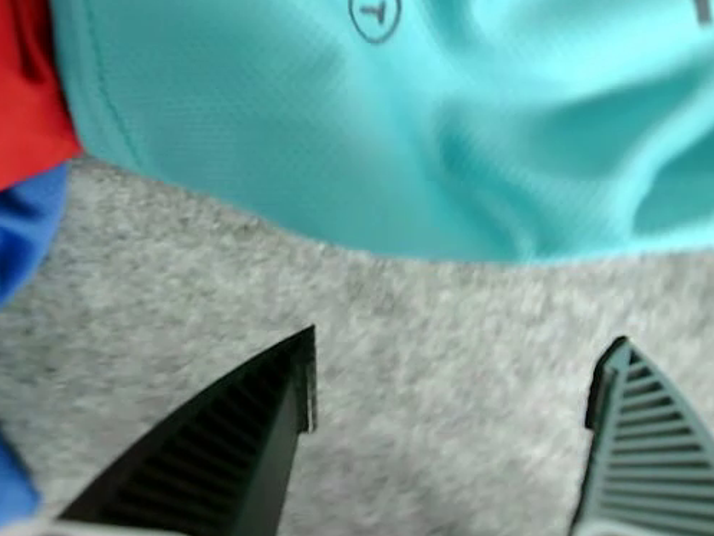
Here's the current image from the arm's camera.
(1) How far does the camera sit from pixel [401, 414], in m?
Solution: 0.181m.
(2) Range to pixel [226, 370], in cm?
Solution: 17.5cm.
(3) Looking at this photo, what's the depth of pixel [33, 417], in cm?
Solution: 18.2cm.
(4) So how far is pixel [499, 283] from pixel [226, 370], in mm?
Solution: 75mm.
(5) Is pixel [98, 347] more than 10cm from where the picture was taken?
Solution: Yes.
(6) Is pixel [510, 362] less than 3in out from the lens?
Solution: No.
